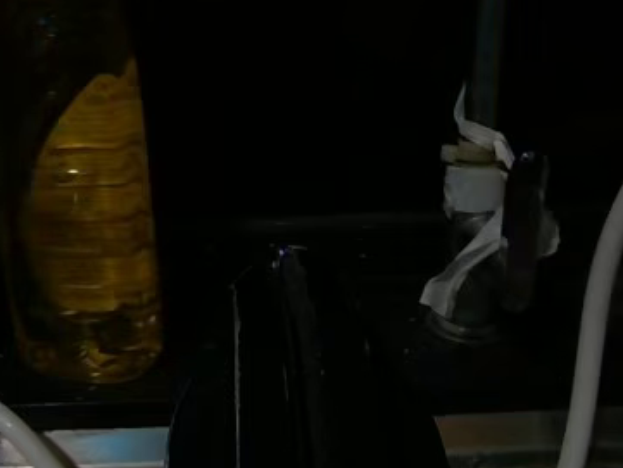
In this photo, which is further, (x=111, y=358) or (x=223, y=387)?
(x=111, y=358)

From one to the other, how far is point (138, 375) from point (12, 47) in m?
0.176

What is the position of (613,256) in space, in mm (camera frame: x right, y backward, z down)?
(128, -318, 9)

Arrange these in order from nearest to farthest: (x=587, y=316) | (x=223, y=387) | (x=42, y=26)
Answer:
(x=223, y=387) < (x=42, y=26) < (x=587, y=316)

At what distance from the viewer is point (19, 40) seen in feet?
0.950

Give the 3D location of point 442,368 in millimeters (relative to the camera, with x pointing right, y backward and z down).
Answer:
(64, -366, 67)

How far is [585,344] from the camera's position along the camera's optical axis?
333mm

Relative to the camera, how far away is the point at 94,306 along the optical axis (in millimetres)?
346

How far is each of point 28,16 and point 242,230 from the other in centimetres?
17.6

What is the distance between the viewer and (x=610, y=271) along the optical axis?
0.321 metres

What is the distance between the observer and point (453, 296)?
1.071ft

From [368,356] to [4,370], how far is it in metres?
0.325

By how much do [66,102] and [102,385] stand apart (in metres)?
0.146

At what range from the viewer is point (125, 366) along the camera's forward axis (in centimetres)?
35.4

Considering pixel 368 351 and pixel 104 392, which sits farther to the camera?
pixel 104 392

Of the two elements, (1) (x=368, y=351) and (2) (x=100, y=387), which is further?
(2) (x=100, y=387)

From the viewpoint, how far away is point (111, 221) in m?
0.332

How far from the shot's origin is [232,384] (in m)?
0.079

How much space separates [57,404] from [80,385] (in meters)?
0.015

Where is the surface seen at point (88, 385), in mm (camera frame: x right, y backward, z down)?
(-115, -352, 78)

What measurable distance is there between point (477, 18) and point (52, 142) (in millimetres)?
205

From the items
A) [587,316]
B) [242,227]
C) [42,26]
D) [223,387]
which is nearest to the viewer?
[223,387]

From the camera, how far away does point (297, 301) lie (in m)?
0.090
